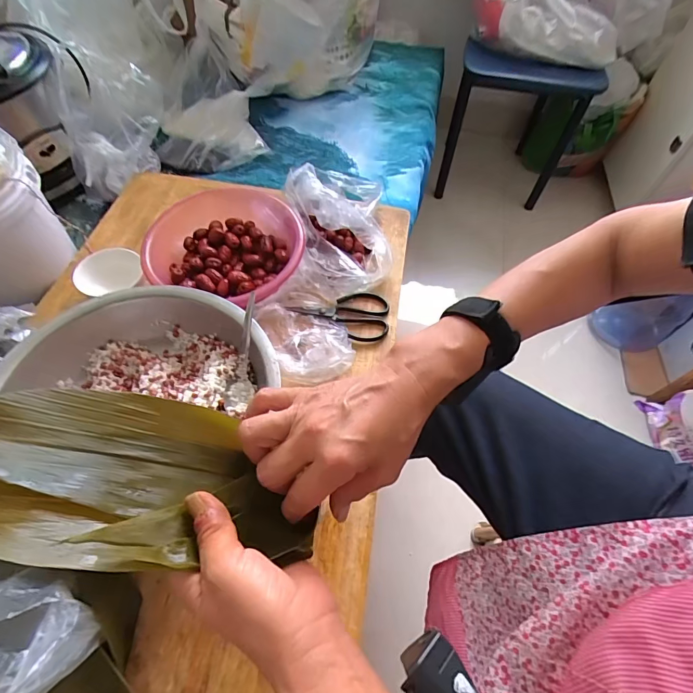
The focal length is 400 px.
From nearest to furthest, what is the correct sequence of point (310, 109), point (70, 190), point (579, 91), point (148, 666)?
1. point (148, 666)
2. point (70, 190)
3. point (310, 109)
4. point (579, 91)

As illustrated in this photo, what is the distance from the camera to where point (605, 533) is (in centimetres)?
35.8

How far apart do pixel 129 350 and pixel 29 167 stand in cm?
29.4

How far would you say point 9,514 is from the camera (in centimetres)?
22.1

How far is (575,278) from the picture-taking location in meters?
0.31

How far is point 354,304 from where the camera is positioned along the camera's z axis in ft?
2.07

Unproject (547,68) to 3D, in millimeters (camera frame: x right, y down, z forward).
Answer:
(528, -732, 1057)

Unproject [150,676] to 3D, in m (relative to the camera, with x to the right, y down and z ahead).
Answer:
(-0.188, 0.315, 0.384)

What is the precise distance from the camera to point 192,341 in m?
0.56

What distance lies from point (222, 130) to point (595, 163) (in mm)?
1346

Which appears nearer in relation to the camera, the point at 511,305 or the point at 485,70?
the point at 511,305

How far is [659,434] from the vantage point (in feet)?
3.13

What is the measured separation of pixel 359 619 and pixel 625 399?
3.494 feet

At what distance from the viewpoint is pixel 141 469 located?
0.27m

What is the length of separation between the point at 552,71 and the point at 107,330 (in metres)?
1.24

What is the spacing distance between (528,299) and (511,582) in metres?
0.28

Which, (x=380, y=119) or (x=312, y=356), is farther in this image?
(x=380, y=119)

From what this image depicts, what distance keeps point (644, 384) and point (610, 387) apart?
3.37 inches

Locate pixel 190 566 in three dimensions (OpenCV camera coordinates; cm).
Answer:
(-9.6, 13.4, 24.6)

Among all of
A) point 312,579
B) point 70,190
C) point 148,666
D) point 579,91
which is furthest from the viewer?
point 579,91

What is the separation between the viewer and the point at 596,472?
38.6cm

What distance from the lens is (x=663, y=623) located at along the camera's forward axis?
27.2cm
